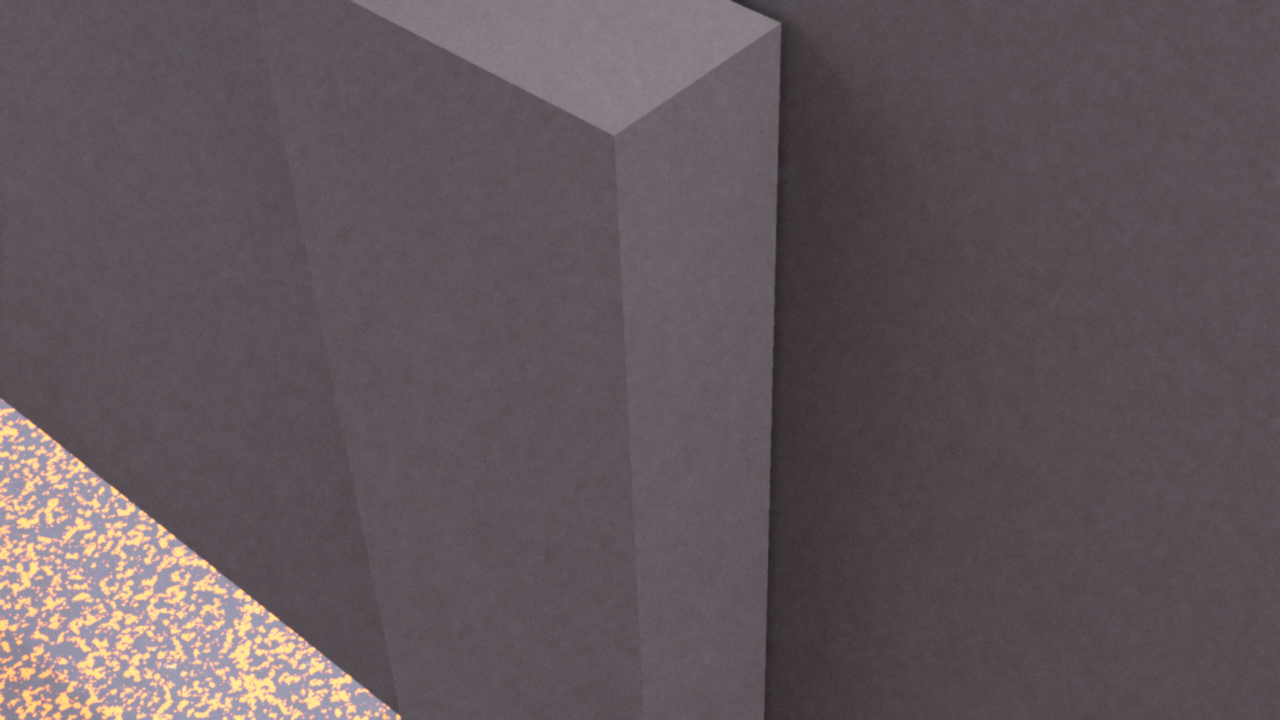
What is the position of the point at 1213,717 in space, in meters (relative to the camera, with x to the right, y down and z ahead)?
(0.063, 0.039, 0.198)

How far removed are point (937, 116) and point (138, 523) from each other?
1.263 ft

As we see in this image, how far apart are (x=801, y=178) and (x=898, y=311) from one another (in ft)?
0.06

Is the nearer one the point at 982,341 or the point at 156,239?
the point at 982,341

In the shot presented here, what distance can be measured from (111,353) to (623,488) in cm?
20.2

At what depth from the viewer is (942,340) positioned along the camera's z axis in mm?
196

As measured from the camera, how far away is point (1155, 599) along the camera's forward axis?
195 millimetres

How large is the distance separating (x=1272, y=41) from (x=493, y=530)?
121mm

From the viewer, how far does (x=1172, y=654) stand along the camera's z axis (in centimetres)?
19.7

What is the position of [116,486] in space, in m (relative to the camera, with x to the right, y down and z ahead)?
(-0.121, 0.029, 0.421)

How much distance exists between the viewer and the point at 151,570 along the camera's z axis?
0.50 meters

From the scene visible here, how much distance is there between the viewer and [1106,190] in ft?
0.55

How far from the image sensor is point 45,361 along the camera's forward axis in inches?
16.06

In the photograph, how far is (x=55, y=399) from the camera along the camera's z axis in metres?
0.42

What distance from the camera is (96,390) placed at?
15.54 inches

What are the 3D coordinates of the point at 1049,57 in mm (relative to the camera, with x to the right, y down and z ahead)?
(37, -27, 165)

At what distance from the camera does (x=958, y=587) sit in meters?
0.22

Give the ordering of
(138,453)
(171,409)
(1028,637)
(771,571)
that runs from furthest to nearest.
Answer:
(138,453) → (171,409) → (771,571) → (1028,637)

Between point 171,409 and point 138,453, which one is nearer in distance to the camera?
point 171,409

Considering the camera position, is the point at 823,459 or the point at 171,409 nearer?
the point at 823,459

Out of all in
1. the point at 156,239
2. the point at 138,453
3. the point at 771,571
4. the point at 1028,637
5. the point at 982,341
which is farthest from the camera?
the point at 138,453

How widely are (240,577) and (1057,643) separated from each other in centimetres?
23.0

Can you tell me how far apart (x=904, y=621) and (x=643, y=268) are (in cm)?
6.9
